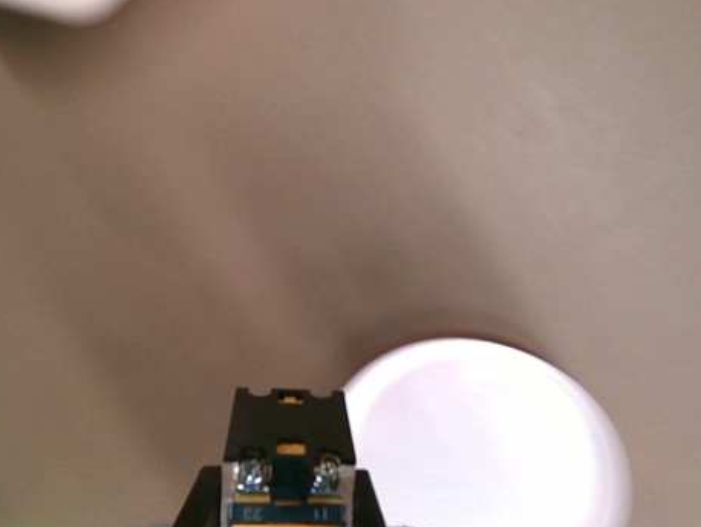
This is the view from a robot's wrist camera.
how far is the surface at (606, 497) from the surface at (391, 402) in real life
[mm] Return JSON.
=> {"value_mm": 145}
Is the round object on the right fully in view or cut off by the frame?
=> Cut off at the bottom
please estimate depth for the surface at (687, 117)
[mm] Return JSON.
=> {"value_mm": 343}
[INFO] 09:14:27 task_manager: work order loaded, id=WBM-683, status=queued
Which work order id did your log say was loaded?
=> WBM-683
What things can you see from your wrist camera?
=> A round white object, a black device with metal screws, part of a pale object, and a plain surface
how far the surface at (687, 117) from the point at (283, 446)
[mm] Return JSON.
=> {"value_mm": 318}
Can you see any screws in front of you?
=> Yes, shiny metal ones
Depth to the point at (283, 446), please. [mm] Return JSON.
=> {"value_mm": 135}
